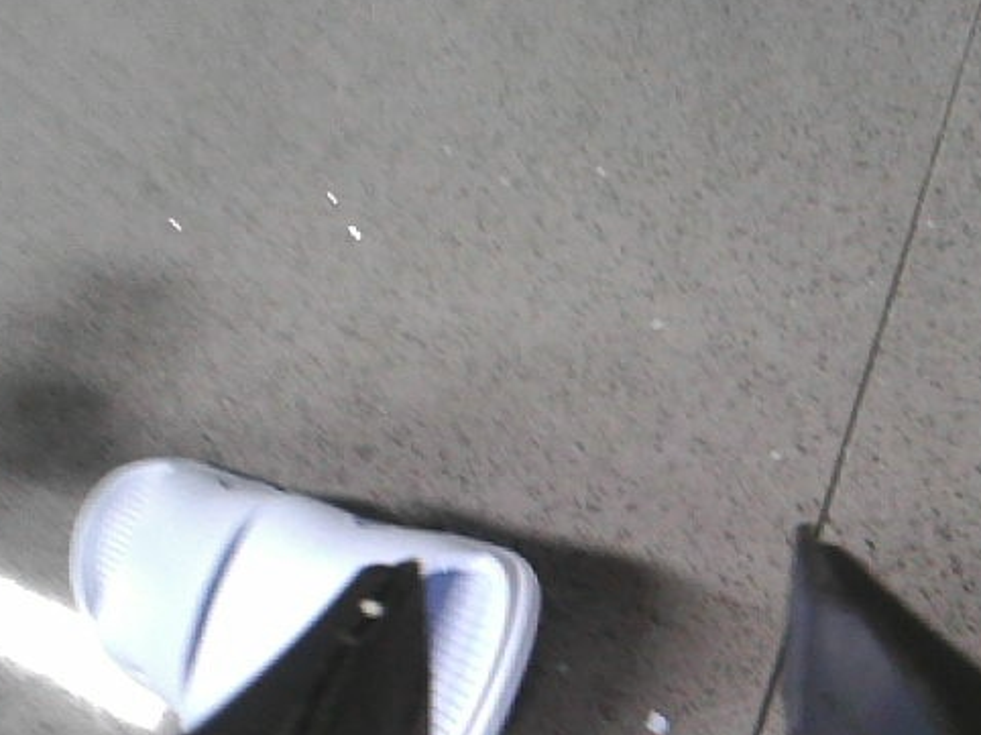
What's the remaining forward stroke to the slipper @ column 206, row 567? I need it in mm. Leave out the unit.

238

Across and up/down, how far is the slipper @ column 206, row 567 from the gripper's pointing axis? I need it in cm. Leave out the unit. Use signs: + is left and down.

[15.0, 14.3]

